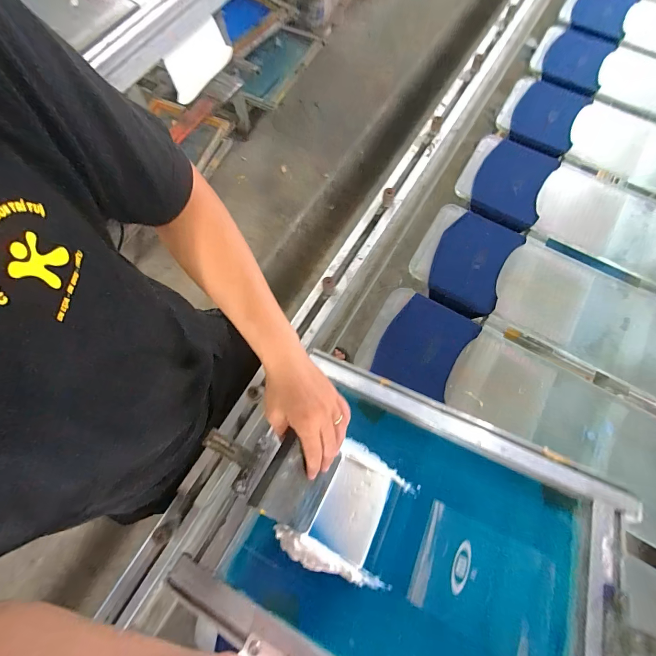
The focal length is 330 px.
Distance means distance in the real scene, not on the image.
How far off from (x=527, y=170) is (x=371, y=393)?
0.63 metres

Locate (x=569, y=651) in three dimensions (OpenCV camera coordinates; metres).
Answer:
(0.266, 0.356, 0.358)

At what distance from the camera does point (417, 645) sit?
14.89 inches

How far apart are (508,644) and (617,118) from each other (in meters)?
1.10

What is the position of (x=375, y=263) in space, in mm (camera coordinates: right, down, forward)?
(96, -132, 661)

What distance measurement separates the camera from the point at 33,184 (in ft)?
0.62

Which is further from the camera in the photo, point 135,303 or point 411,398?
point 411,398

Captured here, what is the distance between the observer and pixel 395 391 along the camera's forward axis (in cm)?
52.8

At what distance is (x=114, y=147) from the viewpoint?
24.5 cm

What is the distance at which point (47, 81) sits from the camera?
0.19 m

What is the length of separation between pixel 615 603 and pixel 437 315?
0.43m

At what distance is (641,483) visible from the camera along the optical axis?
52.8 centimetres

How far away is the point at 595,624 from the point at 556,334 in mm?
419

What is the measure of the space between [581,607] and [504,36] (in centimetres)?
118.1

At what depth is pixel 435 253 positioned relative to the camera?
65.8 centimetres

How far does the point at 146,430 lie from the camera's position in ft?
1.08

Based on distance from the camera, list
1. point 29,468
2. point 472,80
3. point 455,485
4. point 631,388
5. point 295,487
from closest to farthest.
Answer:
point 29,468 < point 295,487 < point 455,485 < point 631,388 < point 472,80

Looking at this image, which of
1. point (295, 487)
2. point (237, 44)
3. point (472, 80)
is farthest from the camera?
point (237, 44)

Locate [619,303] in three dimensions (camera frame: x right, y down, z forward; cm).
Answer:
(56.4, -4.7, 62.9)

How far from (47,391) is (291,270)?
146.0 cm

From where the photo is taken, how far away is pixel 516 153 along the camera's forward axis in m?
0.76

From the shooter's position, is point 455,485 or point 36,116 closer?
point 36,116

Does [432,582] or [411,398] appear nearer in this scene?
[432,582]
